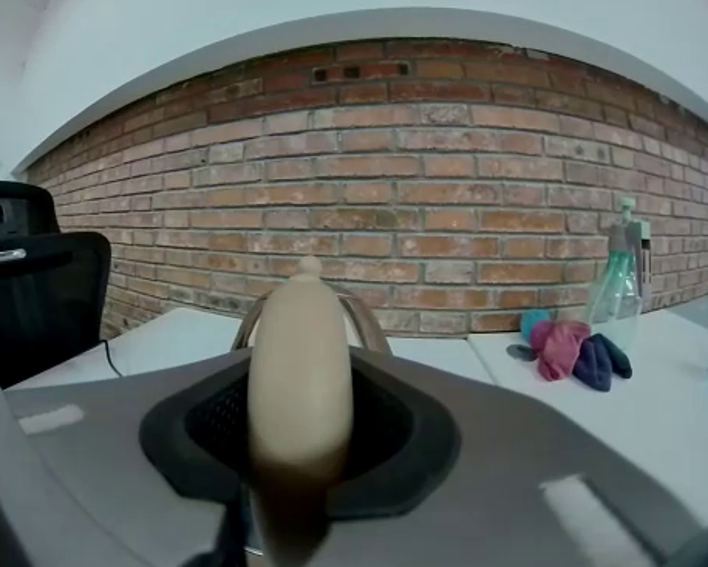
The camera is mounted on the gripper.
Q1. Distance, pixel (489, 221) to pixel (456, 65)?
A: 37 centimetres
B: 26 centimetres
C: 18 centimetres
D: 12 centimetres
A1. A

Q2. What's the distance from my viewpoint to pixel (450, 85)?
A: 16 centimetres
B: 65 centimetres
C: 41 centimetres
D: 26 centimetres
A2. C

Q3. Please report the distance between the lens and pixel (456, 65).
A: 82 centimetres
B: 39 centimetres
A3. B

Q4. What's the distance from my viewpoint to pixel (356, 54)?
A: 61 centimetres
B: 16 centimetres
C: 25 centimetres
D: 39 centimetres
A4. D

Q5. Any idea how far pixel (195, 84) is from pixel (265, 56)?
A: 16 centimetres
B: 24 centimetres
C: 7 centimetres
D: 10 centimetres
A5. B

Q6. Checking: how far is pixel (265, 56) from my camera right now?
A: 40 centimetres
B: 18 centimetres
C: 86 centimetres
A6. A

Q7. Checking: how far is pixel (498, 308) from my camera right now?
A: 30 centimetres
B: 55 centimetres
C: 16 centimetres
A7. B

